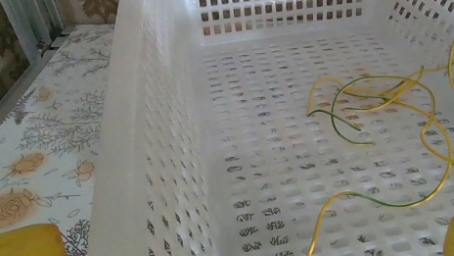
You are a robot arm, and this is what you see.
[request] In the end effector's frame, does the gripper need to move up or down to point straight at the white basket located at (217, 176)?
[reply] down
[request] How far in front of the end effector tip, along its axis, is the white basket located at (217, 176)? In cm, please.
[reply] approx. 13.5 centimeters
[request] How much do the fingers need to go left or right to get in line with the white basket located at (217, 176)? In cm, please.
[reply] left 2.1 centimeters
